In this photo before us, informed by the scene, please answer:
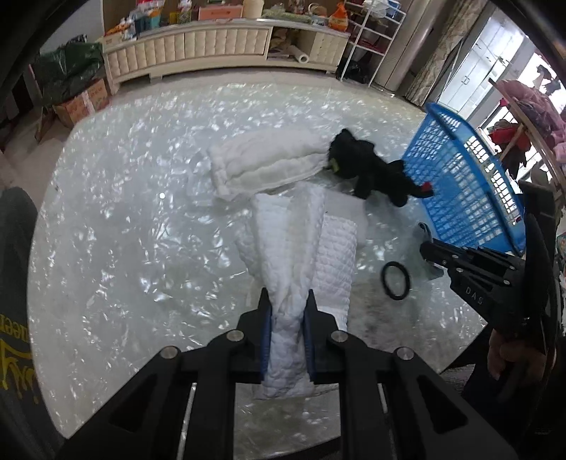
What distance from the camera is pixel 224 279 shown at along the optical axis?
0.201 m

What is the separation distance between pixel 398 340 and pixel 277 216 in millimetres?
199

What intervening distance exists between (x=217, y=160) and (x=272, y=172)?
0.067 m

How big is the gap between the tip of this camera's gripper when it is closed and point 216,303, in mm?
92

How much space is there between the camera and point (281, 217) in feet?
0.375

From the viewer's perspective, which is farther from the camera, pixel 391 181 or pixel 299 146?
pixel 299 146

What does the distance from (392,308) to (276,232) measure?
0.188 m

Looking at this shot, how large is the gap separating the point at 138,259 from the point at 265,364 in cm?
19.0

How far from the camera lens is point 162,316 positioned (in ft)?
0.564

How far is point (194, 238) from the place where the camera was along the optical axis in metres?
0.211

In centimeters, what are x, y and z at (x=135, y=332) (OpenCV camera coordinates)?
(-14.6, 9.2, 15.8)

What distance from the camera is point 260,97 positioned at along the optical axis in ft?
1.098

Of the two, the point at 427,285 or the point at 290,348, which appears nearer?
the point at 290,348

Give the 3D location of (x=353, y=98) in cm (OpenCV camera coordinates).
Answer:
(15.7, -32.0, 40.9)

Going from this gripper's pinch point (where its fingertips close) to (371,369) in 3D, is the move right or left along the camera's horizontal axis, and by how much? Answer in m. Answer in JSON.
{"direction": "right", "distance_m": 0.028}

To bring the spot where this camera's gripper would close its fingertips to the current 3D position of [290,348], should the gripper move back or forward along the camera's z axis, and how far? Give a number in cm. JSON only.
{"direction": "back", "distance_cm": 4.0}

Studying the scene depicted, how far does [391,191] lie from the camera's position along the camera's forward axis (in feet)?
0.803

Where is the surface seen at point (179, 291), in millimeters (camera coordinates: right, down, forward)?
(-101, 52, 186)

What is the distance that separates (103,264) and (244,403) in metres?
0.204

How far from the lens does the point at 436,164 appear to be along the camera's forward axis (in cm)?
24.6

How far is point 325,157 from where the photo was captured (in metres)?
0.274

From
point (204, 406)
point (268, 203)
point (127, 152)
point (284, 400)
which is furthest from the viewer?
point (127, 152)

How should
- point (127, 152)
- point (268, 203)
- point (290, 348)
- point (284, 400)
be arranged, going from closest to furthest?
point (290, 348)
point (268, 203)
point (284, 400)
point (127, 152)

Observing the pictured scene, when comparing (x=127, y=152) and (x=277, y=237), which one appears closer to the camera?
(x=277, y=237)

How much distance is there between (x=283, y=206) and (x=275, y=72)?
1538 millimetres

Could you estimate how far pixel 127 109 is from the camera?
0.273 metres

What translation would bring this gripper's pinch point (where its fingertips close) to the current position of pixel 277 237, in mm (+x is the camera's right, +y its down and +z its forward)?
(-4, -34, -22)
